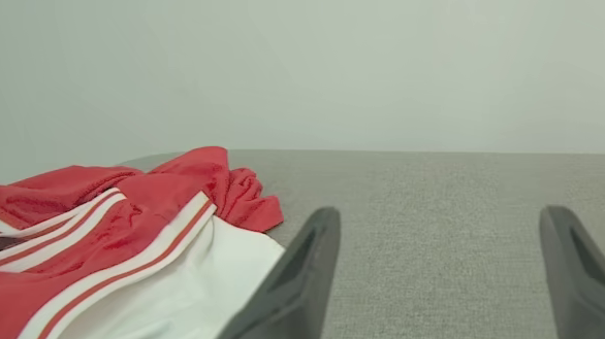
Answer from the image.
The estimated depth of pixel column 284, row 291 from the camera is 8.4cm.
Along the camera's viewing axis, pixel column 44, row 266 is 34.0cm out.
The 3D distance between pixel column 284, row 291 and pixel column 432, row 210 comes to 30.6cm.
